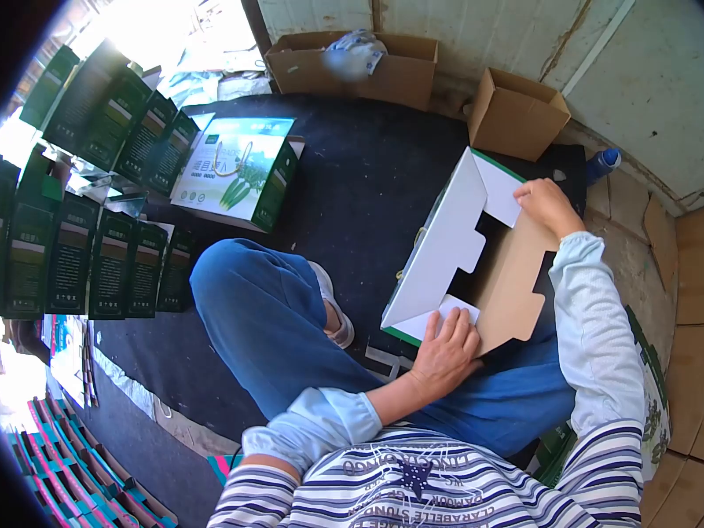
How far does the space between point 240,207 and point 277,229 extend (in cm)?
15.1

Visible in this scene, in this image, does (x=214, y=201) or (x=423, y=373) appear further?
(x=214, y=201)

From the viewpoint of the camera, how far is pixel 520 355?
381mm

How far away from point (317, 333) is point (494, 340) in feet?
0.822

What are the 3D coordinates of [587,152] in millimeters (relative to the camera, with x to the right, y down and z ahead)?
(769, -395, 591)

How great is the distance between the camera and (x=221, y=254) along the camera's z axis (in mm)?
299

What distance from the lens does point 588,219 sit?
0.649 metres

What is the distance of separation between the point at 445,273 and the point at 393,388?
191 mm

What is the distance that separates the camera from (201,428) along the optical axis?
0.698 m

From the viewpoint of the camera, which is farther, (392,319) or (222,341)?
(392,319)

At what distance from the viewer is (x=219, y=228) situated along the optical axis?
2.648ft

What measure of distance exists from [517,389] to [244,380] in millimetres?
391

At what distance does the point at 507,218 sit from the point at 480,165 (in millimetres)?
106

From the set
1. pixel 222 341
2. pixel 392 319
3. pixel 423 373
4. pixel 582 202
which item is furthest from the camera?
pixel 582 202

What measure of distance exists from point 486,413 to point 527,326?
0.158 m

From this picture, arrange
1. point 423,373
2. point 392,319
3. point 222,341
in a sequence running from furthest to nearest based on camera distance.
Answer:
point 392,319 → point 423,373 → point 222,341

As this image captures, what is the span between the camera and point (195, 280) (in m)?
0.293

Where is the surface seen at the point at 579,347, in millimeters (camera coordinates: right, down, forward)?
(256, 94, 216)

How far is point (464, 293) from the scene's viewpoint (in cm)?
44.5

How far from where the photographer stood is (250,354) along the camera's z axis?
0.305m

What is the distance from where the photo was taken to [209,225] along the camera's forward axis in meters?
0.817

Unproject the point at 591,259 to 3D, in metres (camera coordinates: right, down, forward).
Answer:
(0.273, -0.009, 0.222)
